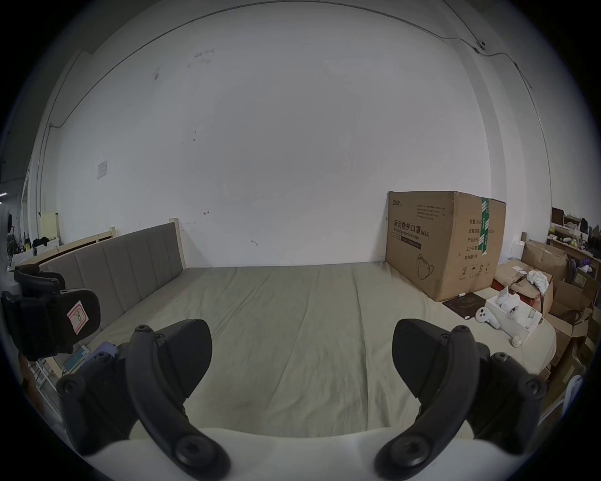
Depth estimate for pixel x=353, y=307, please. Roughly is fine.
Roughly 669 millimetres from the viewpoint.
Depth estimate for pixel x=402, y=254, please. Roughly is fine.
Roughly 963 millimetres from the viewpoint.
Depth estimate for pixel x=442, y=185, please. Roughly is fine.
Roughly 1080 millimetres from the viewpoint.
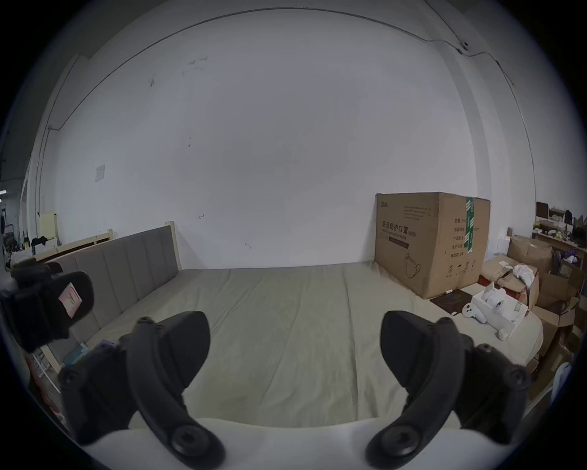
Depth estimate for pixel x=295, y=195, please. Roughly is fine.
Roughly 1115 millimetres from the viewpoint.
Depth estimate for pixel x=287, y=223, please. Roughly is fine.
Roughly 1149 millimetres from the viewpoint.
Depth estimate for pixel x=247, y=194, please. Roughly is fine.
Roughly 1103 millimetres from the viewpoint.
